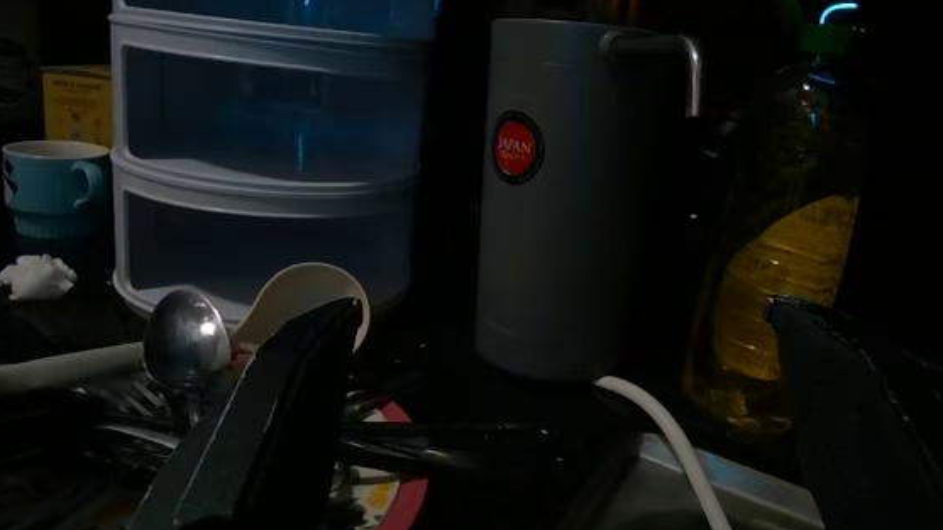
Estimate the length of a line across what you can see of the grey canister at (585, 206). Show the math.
Real size: about 23.6 cm
Edge pixels: (574, 380), (598, 25)
Size in the image = sqrt((598 - 574)^2 + (380 - 25)^2) = 356 px
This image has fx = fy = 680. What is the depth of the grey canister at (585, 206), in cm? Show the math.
Distance from the camera = focal length * real size / size in the image = 680 * 23.6 / 356 = 45.1 cm
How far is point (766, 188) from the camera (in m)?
0.445
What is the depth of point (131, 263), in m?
0.492
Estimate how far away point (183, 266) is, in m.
0.512
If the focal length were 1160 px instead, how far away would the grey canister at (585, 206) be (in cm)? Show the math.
Distance from the camera = focal length * real size / size in the image = 1160 * 23.6 / 356 = 76.9 cm
